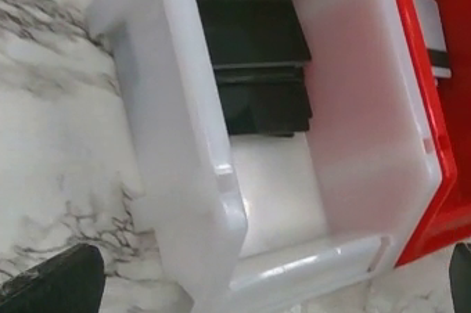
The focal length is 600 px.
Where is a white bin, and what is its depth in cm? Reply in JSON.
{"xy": [279, 215], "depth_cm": 31.3}
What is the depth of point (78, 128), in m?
0.260
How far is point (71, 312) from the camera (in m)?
0.127
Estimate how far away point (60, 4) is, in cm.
26.5
